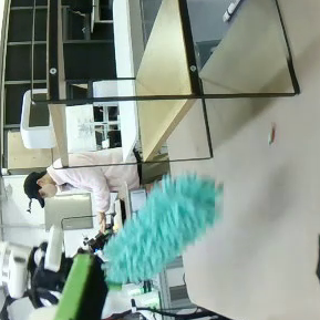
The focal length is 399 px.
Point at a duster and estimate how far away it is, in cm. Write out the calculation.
Pixel: (164, 226)
Edge pixels: (139, 208), (183, 252)
Apparent span = √((183 - 139)² + (252 - 208)²) = 62 px
Actual span ≈ 10.1 cm
Depth = focal length × actual span / apparent span = 399 × 10.1 / 62 = 65.0 cm
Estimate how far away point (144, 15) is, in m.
2.189
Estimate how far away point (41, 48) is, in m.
5.715
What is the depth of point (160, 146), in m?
0.736
